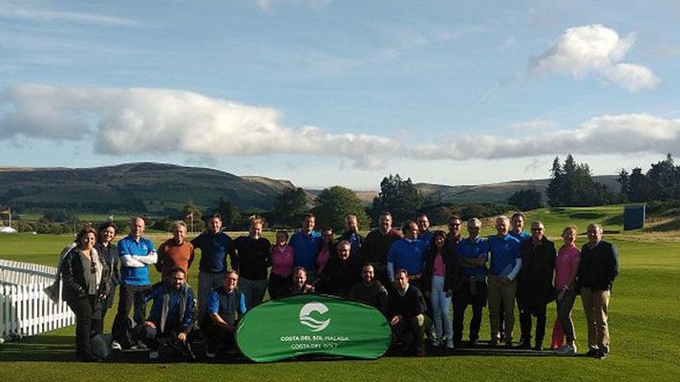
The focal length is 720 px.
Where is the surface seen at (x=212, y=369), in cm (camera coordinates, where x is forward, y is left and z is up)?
(1051, 187, -261)

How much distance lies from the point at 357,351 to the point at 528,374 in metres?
2.57

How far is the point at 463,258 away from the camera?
12.6m

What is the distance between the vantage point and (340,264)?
40.1ft

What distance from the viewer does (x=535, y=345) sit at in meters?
12.6

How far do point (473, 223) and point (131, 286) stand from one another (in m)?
5.95

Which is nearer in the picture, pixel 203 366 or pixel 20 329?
pixel 203 366

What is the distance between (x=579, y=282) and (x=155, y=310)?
6974mm

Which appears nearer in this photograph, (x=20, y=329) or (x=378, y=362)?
(x=378, y=362)

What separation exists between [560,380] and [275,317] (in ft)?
13.8

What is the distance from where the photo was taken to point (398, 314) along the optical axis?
1186cm

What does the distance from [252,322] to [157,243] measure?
154ft

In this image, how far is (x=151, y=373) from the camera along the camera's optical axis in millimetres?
10175

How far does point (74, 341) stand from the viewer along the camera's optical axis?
1330cm

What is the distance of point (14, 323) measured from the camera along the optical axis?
44.4 feet

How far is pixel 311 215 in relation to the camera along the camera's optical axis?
12.5 metres

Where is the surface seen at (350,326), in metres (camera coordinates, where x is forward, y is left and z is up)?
(11.23, -0.15, -2.11)

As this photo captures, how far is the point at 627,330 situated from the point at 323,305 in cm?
691

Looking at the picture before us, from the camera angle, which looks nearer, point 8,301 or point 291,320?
point 291,320

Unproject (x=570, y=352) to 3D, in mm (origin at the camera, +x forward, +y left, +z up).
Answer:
(12027, -3803, -2671)

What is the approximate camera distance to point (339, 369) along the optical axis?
34.8 ft
